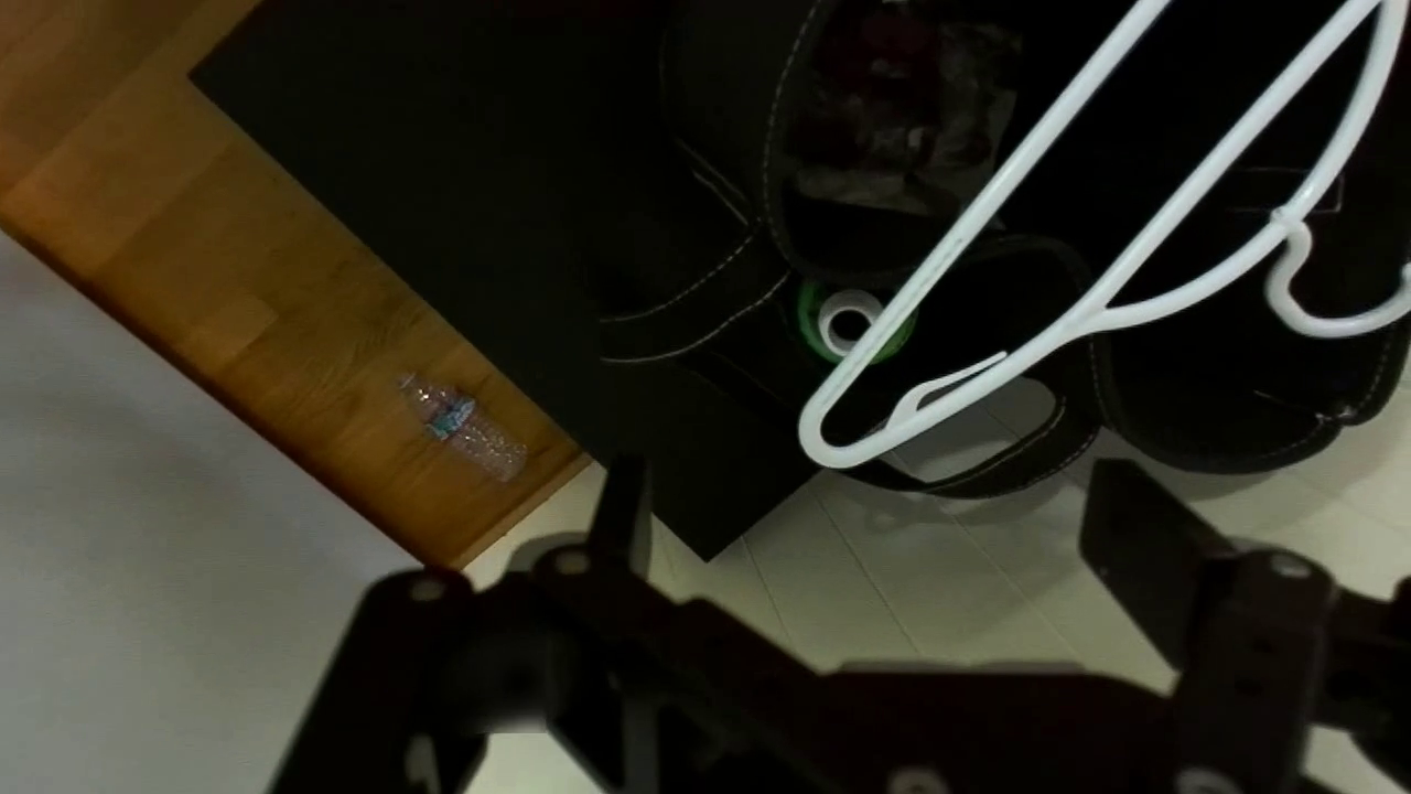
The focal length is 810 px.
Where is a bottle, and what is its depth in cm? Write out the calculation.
Pixel: (443, 406)
Edge pixels: (402, 382), (523, 465)
Apparent size = sqrt((523 - 402)^2 + (465 - 382)^2) = 147 px
Actual size: about 20.5 cm
Depth = focal length * actual size / apparent size = 810 * 20.5 / 147 = 113.0 cm
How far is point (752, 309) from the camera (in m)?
0.382
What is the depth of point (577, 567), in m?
0.114
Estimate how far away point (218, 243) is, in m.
0.980
